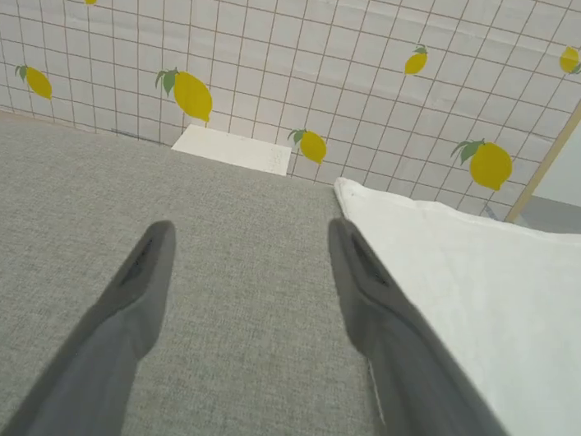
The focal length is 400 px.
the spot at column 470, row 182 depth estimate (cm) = 85.1
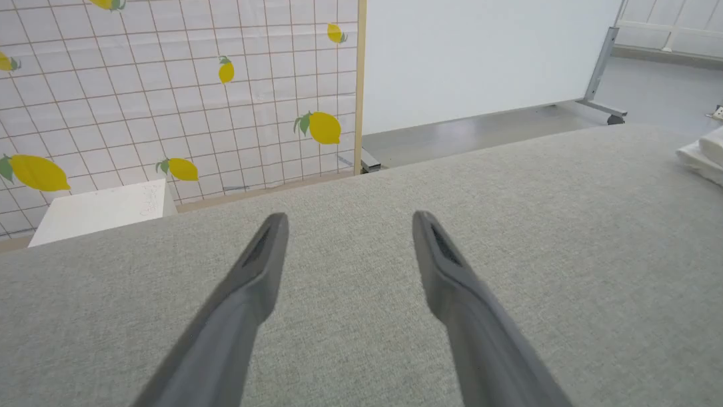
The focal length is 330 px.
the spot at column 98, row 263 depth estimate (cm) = 21.2
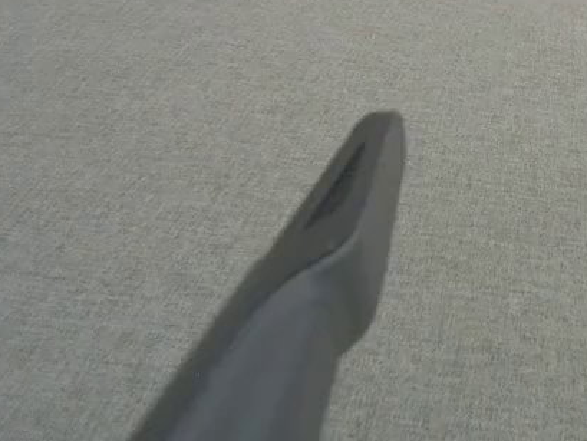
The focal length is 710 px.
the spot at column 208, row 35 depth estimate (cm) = 36.3
